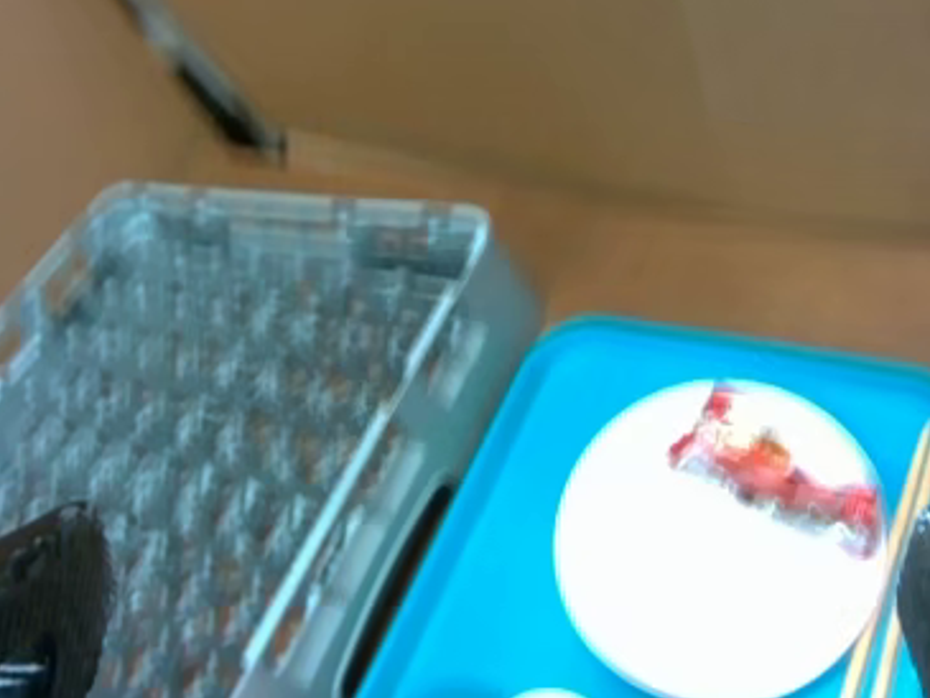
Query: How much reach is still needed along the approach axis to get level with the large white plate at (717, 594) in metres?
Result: Roughly 0.269 m
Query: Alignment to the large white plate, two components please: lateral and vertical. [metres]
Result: 0.119 m right; 0.299 m down
